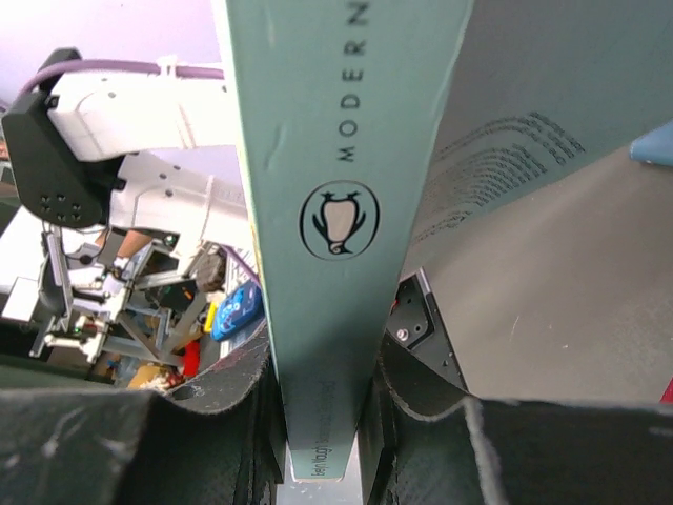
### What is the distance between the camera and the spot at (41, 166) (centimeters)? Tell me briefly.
The z-distance from the camera to the spot at (41, 166) is 31.8cm.

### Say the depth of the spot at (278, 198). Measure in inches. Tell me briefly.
The distance between the lens and the spot at (278, 198) is 2.5in.

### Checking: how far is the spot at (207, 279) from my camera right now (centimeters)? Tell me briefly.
The depth of the spot at (207, 279) is 172.4cm.

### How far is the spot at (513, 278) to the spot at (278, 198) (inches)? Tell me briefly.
The straight-line distance between the spot at (513, 278) and the spot at (278, 198) is 15.0in.

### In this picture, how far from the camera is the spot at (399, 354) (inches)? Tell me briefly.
In this image, the depth of the spot at (399, 354) is roughly 4.4in.

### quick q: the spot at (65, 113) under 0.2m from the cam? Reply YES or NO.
NO

